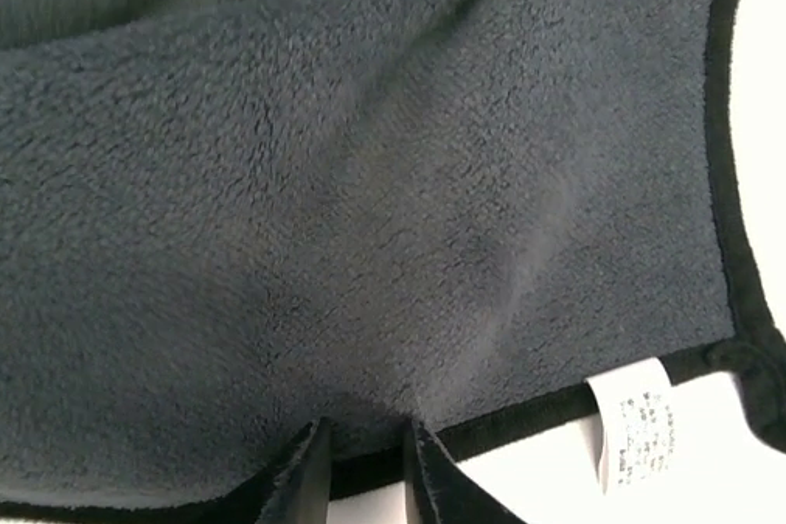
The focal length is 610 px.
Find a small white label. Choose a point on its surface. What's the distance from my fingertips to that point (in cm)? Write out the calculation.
Where the fingertips would meet: at (368, 427), depth ≈ 14.8 cm
Small white label: at (631, 392), depth ≈ 16.0 cm
Ahead = object depth - fingertip depth = 16.0 - 14.8 = 1.2 cm
Right of the fingertips ≈ 6.9 cm
Down from the fingertips ≈ -0.7 cm
Distance = sqrt(ahead^2 + right^2 + down^2) = sqrt(1.2^2 + 6.9^2 + (-0.7)^2) = 7.0 cm
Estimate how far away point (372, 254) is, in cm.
13.5
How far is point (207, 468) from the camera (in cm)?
13.6
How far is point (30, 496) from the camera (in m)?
0.13
